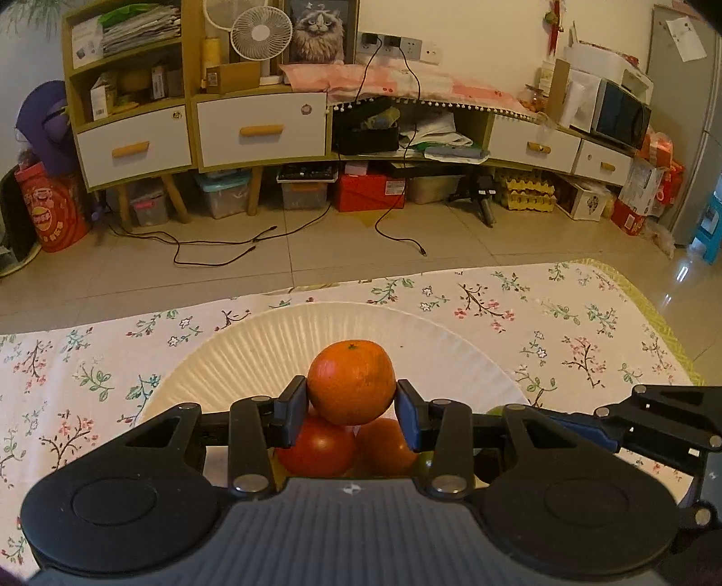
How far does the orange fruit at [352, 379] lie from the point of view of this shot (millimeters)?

Close to 134 millimeters.

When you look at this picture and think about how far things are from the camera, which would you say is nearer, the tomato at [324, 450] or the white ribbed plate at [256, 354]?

The tomato.

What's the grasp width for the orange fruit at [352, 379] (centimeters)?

It's about 3.8 centimeters across.

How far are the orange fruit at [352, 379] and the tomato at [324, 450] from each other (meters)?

My estimate is 0.040 meters.

